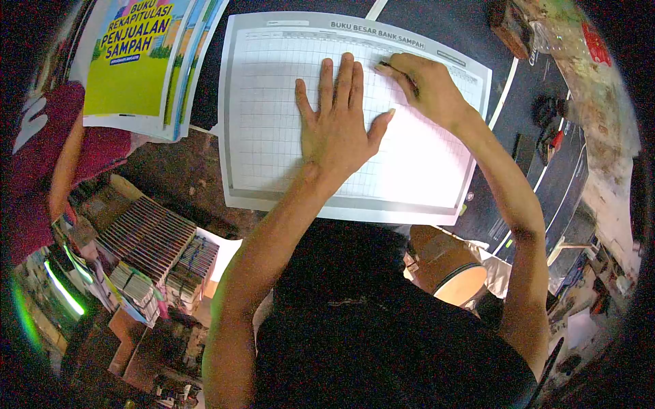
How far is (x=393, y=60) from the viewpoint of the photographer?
0.670ft

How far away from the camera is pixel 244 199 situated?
33.2 cm

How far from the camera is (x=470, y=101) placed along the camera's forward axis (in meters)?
0.26

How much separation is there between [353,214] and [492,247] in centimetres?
42.3

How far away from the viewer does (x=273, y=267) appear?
252 mm

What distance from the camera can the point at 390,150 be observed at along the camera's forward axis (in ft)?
1.00

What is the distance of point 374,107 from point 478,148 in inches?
6.28

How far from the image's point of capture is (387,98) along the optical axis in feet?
0.87

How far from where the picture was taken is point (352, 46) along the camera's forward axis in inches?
9.00

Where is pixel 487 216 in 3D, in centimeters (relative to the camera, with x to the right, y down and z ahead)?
(36.7, 2.9, 37.4)

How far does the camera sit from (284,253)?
0.858 feet

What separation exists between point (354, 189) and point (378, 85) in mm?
164

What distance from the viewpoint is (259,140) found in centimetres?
28.4

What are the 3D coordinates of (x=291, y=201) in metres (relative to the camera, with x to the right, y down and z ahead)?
(-0.045, -0.003, 0.264)

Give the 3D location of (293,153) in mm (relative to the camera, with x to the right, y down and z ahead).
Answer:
(-49, -72, 295)
